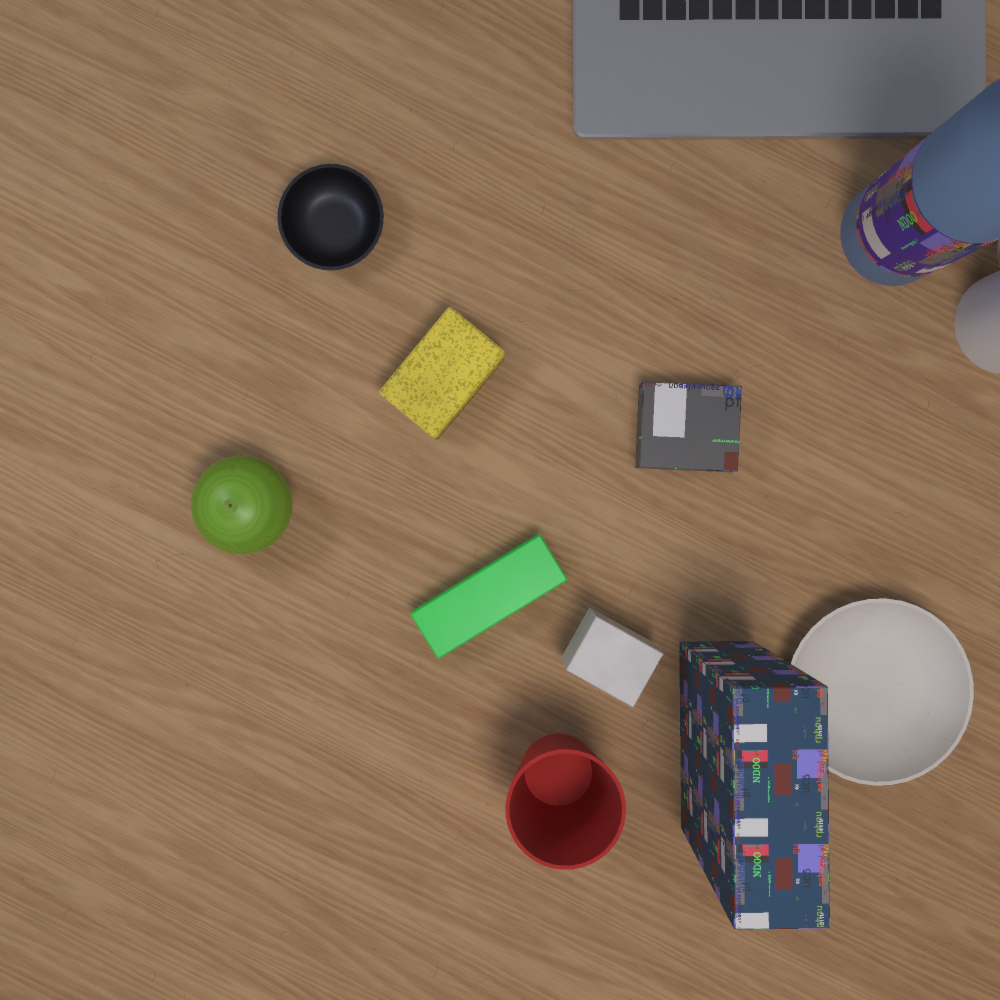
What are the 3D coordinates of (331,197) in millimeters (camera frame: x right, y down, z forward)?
(-140, -251, 879)

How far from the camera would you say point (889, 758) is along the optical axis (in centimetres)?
87.3

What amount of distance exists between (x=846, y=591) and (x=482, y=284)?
398mm

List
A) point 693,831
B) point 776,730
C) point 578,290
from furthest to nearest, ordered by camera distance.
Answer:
point 578,290, point 693,831, point 776,730

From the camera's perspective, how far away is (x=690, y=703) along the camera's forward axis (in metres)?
0.836

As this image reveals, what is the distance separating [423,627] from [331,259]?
31.2 cm

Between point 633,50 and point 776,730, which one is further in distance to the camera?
point 633,50

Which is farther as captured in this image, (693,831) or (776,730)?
(693,831)

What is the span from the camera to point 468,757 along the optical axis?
0.888m

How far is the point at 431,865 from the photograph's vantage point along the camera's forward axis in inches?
35.02

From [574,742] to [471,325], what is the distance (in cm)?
34.1

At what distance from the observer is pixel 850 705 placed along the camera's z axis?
0.883 m

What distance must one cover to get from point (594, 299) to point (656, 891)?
49.8 cm

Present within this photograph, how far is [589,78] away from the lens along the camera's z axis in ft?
2.853

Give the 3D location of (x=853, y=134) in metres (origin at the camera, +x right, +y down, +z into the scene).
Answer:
(0.290, -0.300, 0.871)

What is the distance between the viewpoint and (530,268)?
2.899 feet

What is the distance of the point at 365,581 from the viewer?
34.91 inches
